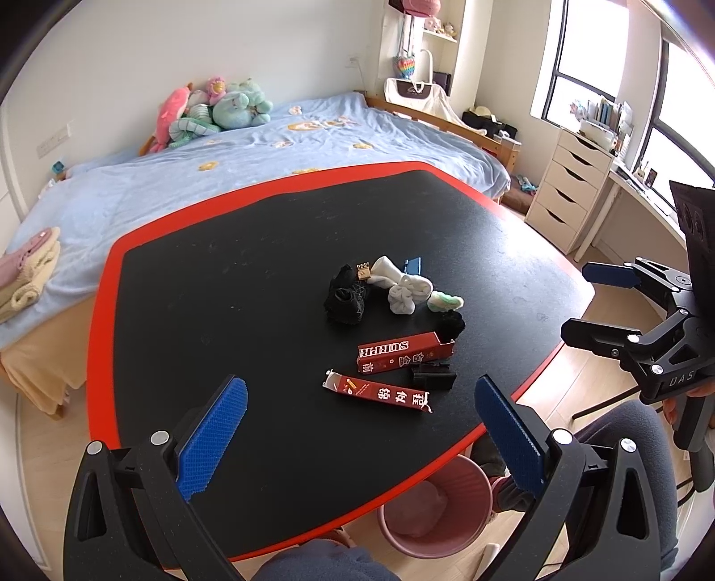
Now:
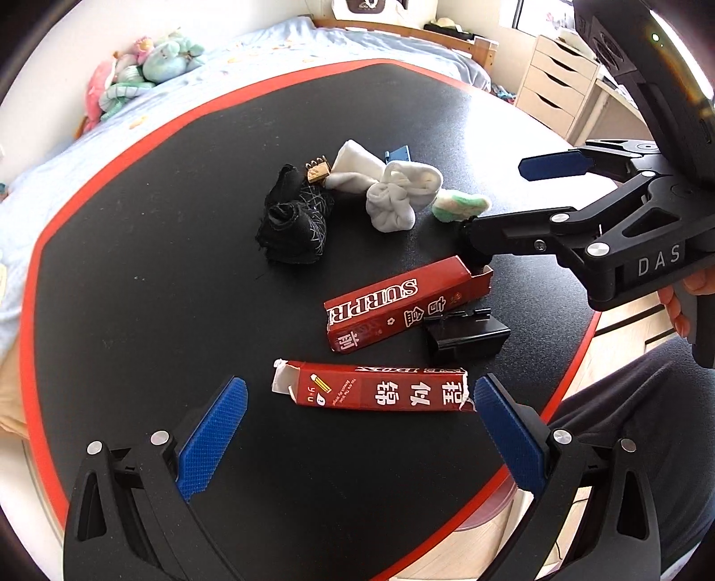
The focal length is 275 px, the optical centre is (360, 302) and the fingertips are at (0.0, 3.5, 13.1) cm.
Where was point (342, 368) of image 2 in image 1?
[363, 379]
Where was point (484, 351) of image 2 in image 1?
[442, 385]
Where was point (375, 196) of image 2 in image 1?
[394, 293]
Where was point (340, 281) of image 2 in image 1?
[368, 335]
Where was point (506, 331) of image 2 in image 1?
[455, 374]
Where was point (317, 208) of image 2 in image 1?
[360, 294]
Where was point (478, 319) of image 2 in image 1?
[442, 368]
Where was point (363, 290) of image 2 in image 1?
[379, 342]
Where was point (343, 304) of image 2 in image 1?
[368, 348]
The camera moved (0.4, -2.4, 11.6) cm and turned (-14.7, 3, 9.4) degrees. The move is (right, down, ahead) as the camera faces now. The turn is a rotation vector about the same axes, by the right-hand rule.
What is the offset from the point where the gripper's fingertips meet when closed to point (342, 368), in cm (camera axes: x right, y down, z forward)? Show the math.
Match in image 1: (363, 379)
Lens distortion: small
Corrected for the turn = (363, 379) rotated by (14.7, -3, -9.4) degrees = (355, 307)
Shift in y = 307 - 368 = -61 px
Pixels from centre = 307 - 302 = 5 px
Depth = (focal length × move down - pixels from centre × move ahead) / shift = (275 × (-2.4) - 5 × 11.6) / (-61) = (-660 - 58) / (-61) = -718 / (-61) = 11.8 cm
Right of the camera = (x - centre x) × depth / focal length = (342 - 360) × 11.8 / 275 = -0.8 cm
Down from the camera = (y - centre y) × depth / focal length = (368 - 302) × 11.8 / 275 = 2.8 cm
Offset = (right, down, depth) - fingertips = (-0.8, 2.8, 11.8) - (0.0, 3.5, 13.1) = (-0.8, -0.7, -1.3) cm
Is that point where the fingertips would close? yes
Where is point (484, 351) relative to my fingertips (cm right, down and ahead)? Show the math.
Match in image 1: (442, 385)
Lens distortion: small
Corrected for the turn = (442, 385) rotated by (14.7, -3, -9.4) degrees = (430, 299)
Shift in x = 430 - 484 = -54 px
Pixels from centre = 430 - 360 = 70 px
Depth = (focal length × move right - pixels from centre × move ahead) / shift = (275 × 0.4 - 70 × 11.6) / (-54) = (110 - 812) / (-54) = -702 / (-54) = 13.0 cm
Right of the camera ≈ 6.4 cm
Down from the camera ≈ 2.5 cm
Offset = (right, down, depth) - fingertips = (6.4, 2.5, 13.0) - (0.0, 3.5, 13.1) = (6.4, -1.0, -0.1) cm
Is that point where the fingertips would close? no
